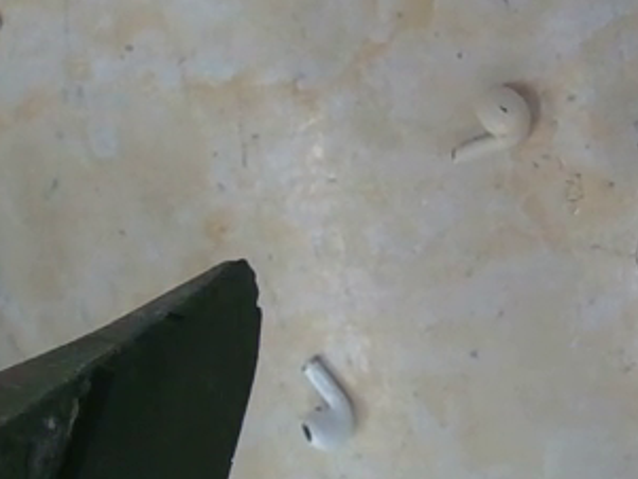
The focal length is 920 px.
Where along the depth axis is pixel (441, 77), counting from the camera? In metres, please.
0.298
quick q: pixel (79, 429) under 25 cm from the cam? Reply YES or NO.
YES
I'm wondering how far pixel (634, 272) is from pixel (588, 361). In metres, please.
0.035
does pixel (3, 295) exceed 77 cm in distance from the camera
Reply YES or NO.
NO
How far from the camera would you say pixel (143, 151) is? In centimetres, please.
36.1
